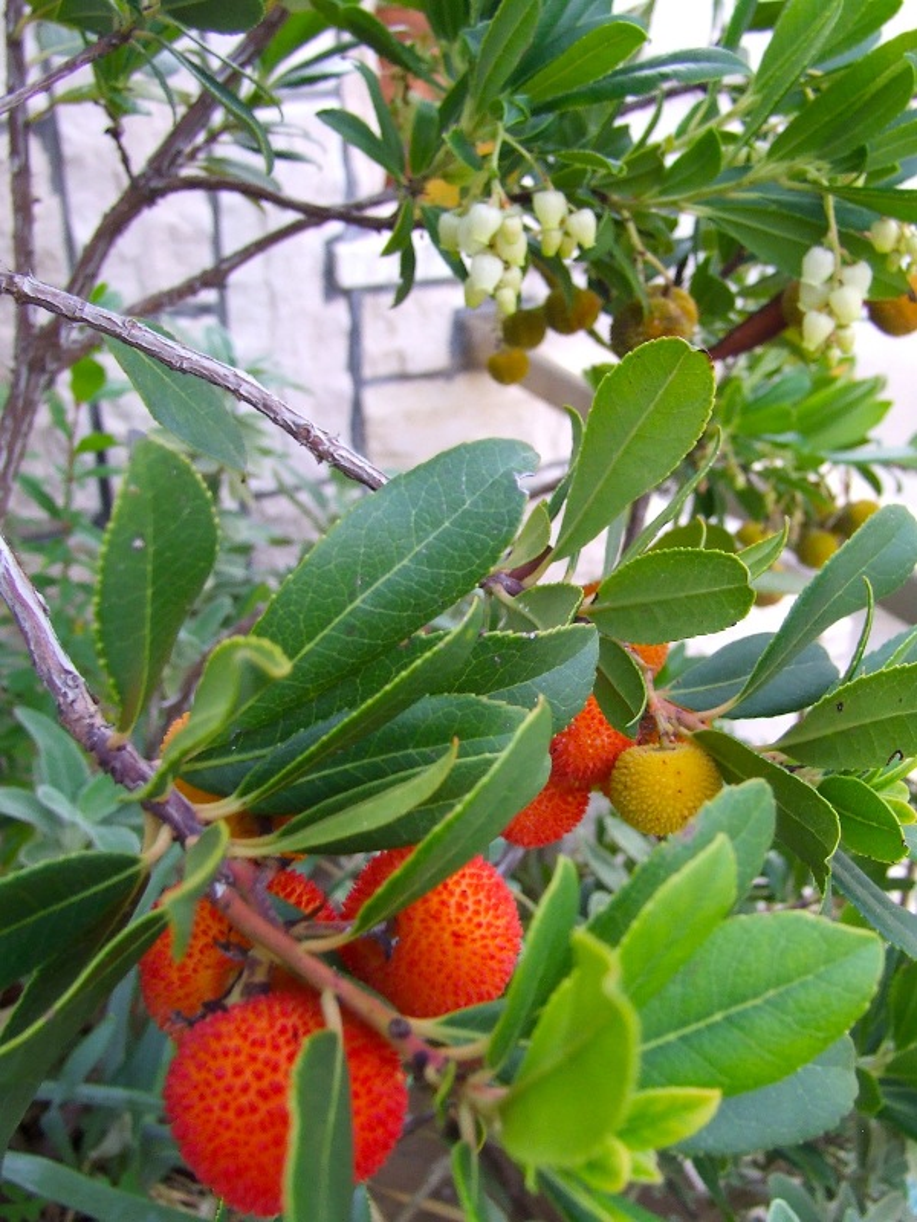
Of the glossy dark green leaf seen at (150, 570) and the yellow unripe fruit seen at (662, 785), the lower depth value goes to the glossy dark green leaf.
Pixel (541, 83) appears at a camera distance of thirty-two centimetres.
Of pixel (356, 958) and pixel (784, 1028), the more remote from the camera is pixel (356, 958).
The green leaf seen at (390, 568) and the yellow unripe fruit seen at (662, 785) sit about six centimetres from each other.
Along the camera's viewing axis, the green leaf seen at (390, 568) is twenty centimetres out.
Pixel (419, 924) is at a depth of twenty centimetres.
